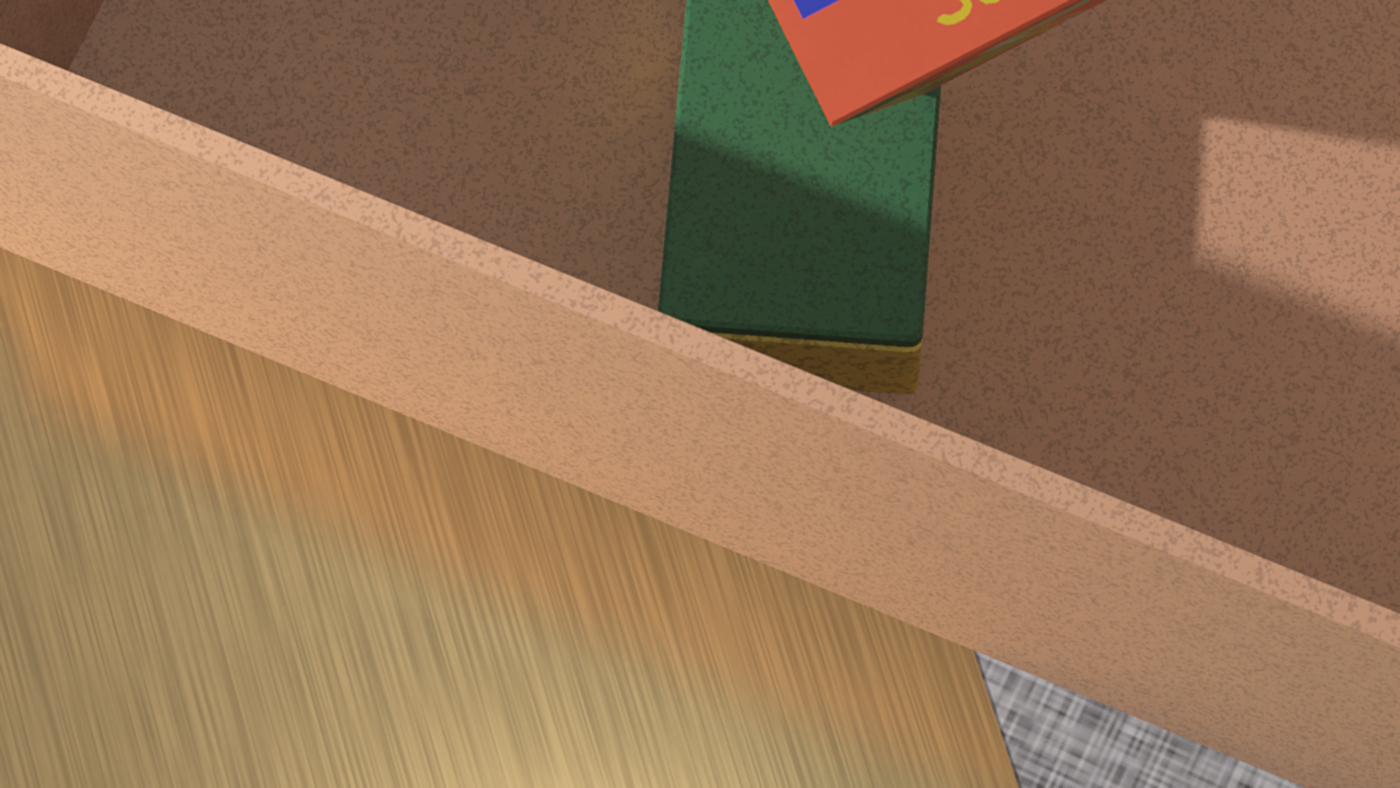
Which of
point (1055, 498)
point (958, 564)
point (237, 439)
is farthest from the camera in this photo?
point (237, 439)

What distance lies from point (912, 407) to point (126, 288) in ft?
0.582

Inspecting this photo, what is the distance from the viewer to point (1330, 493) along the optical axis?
3.454ft

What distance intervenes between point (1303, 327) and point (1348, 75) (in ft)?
0.203

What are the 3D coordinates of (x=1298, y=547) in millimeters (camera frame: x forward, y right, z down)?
(1049, 131, 34)

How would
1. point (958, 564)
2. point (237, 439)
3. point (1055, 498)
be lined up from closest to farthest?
point (1055, 498), point (958, 564), point (237, 439)

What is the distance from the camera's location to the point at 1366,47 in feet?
3.566

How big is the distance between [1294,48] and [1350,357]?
2.96 inches

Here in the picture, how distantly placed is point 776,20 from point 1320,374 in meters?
0.144

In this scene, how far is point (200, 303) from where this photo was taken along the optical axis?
1052 millimetres

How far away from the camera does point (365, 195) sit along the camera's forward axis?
953mm

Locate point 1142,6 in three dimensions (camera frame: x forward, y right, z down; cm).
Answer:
(109.1, 10.1, -8.9)

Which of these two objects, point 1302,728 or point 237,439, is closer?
point 1302,728

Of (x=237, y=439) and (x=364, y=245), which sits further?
(x=237, y=439)

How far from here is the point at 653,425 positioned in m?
0.993

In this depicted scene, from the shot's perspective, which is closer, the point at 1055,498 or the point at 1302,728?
the point at 1055,498

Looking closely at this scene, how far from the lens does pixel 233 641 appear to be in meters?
1.049

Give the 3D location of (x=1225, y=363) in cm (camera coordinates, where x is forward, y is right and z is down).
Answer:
(106.3, 11.7, -0.7)

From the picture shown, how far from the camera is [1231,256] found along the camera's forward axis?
3.514 ft

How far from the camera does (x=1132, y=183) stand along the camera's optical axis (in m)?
1.077

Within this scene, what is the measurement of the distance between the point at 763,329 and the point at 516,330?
2.93 inches

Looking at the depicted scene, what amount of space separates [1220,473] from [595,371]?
0.522ft

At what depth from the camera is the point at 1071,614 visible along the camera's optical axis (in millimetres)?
991
